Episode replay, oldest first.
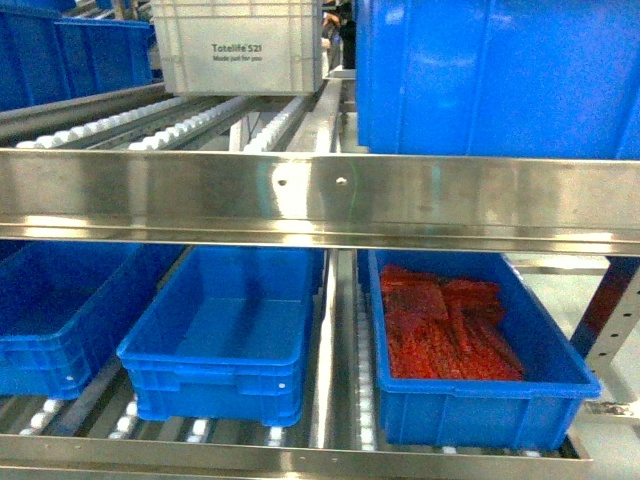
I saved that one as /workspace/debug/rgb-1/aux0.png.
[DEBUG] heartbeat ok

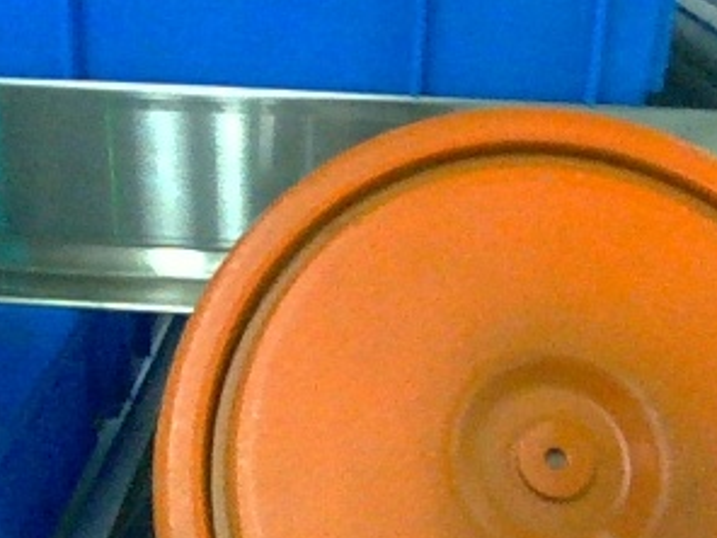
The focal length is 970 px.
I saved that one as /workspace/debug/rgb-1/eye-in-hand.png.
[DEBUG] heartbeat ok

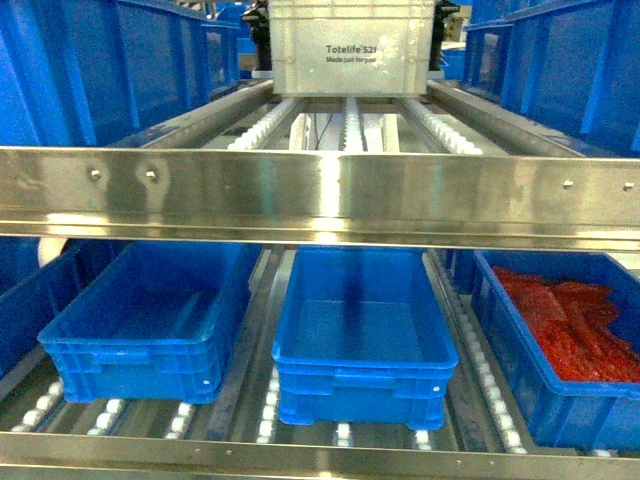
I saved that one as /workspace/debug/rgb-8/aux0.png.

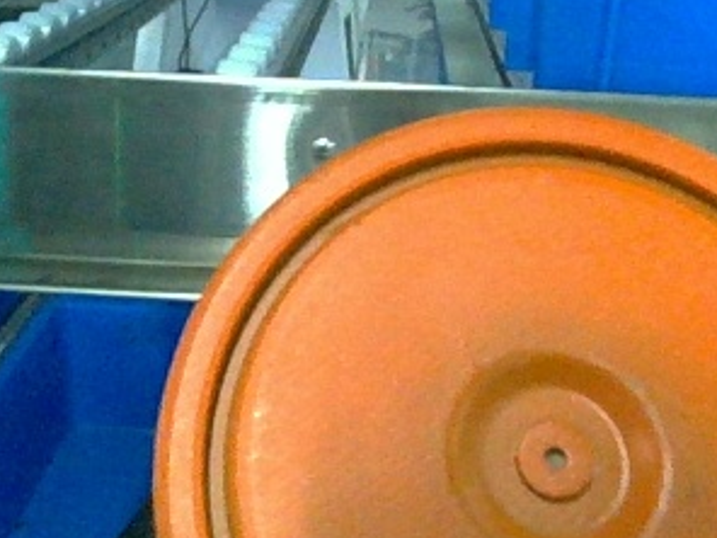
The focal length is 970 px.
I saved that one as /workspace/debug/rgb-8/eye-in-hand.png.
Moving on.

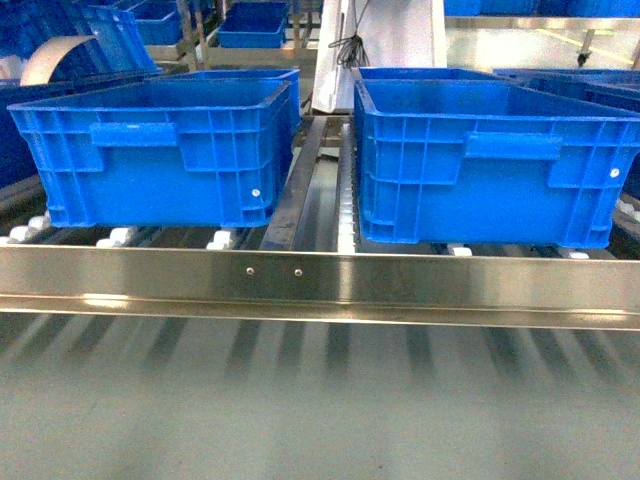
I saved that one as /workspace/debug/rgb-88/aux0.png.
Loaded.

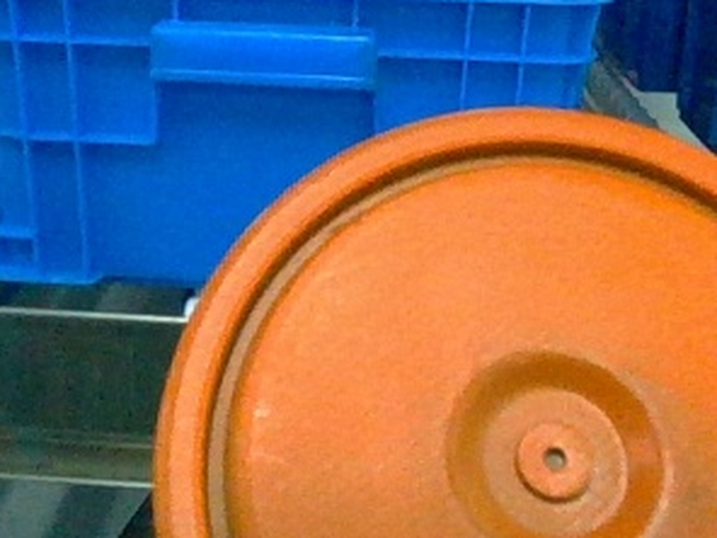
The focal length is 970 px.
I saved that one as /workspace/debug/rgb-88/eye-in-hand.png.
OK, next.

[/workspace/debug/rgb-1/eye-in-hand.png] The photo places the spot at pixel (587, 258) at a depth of 7 centimetres.
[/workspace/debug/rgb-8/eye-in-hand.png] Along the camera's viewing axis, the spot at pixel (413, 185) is 7 centimetres out.
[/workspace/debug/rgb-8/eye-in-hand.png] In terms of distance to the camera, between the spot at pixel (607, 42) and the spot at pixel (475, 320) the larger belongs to the spot at pixel (607, 42).
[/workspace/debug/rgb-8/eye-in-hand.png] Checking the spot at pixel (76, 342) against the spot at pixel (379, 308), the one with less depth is the spot at pixel (379, 308).
